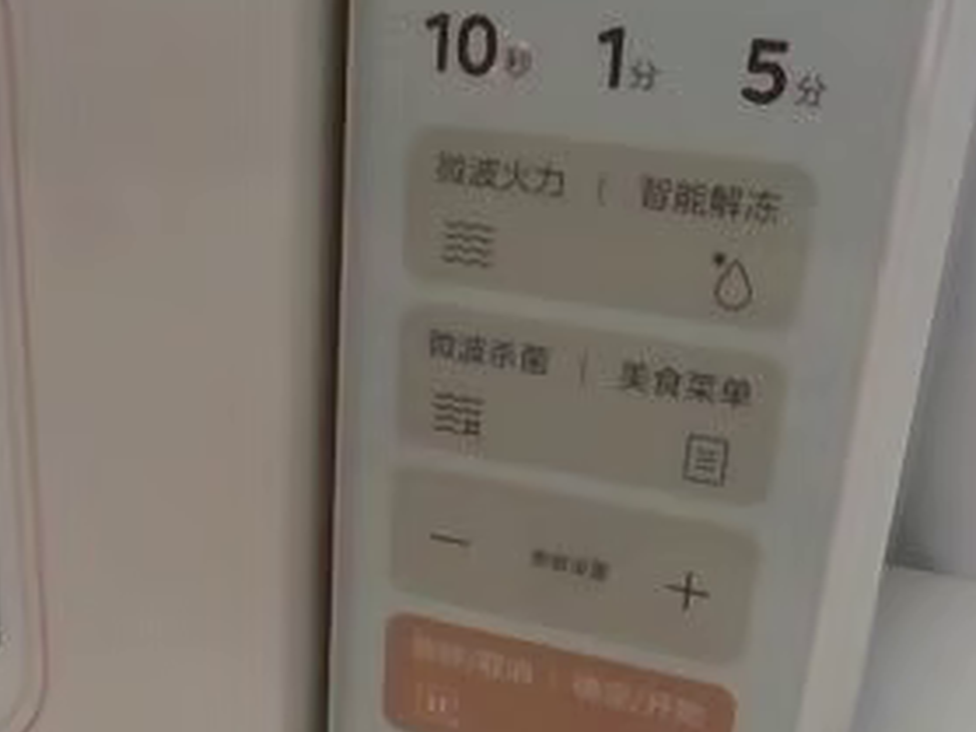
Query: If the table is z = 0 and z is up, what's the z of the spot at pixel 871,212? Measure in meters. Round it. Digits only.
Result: 0.18
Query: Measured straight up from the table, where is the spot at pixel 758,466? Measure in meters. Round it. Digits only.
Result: 0.14
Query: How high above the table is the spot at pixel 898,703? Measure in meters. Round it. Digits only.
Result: 0.00
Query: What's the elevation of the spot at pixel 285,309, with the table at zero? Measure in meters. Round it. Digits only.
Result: 0.15
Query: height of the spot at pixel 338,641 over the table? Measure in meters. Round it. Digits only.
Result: 0.09
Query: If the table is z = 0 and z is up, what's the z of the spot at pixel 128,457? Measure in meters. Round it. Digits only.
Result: 0.12
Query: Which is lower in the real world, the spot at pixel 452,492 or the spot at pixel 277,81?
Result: spot at pixel 452,492
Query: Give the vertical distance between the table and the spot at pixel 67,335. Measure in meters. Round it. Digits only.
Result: 0.14
